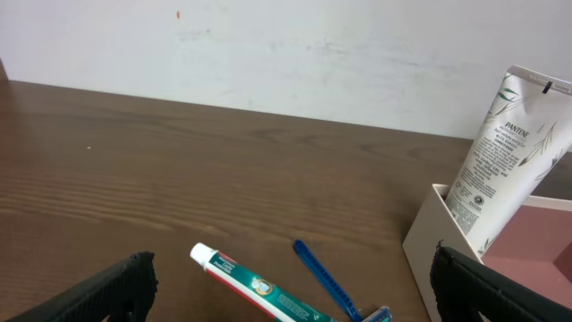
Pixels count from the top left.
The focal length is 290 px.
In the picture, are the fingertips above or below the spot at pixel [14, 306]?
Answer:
above
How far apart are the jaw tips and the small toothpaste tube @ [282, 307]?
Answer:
6.8 inches
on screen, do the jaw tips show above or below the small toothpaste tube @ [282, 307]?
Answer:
above
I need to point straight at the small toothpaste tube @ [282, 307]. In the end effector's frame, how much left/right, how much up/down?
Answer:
left: 0.2 inches / down: 5.7 inches
